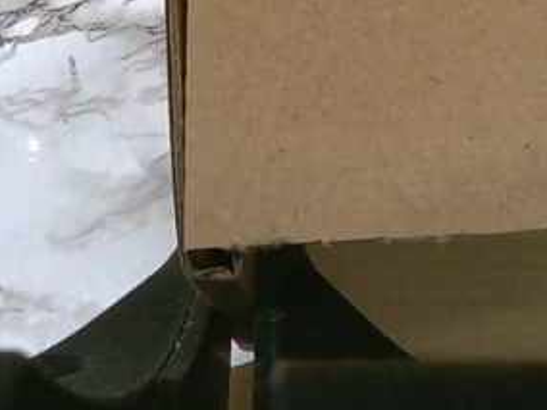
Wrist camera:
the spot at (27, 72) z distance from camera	0.201 m
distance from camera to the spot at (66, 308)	0.187 m
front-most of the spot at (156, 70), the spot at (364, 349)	The spot at (364, 349)
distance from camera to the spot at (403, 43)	0.096 m
